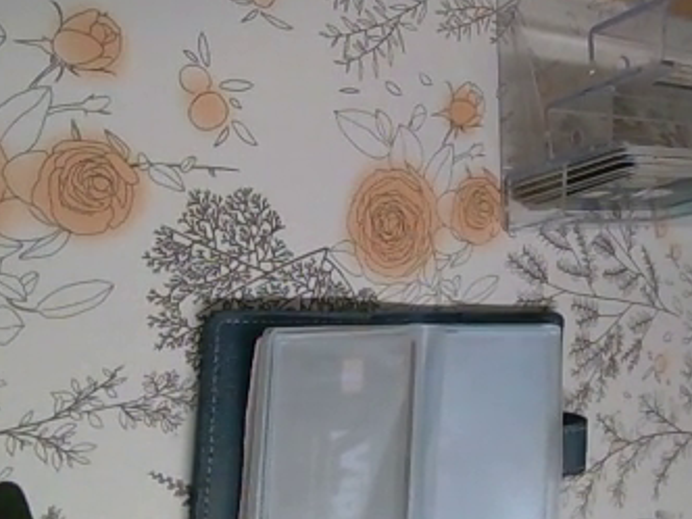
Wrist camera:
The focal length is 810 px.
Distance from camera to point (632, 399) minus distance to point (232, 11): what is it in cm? 11.8 cm
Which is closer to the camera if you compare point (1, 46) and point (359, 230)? Point (1, 46)
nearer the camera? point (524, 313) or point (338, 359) Point (338, 359)
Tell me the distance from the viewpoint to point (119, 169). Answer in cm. 23.2 cm
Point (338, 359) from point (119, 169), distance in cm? 8.9 cm
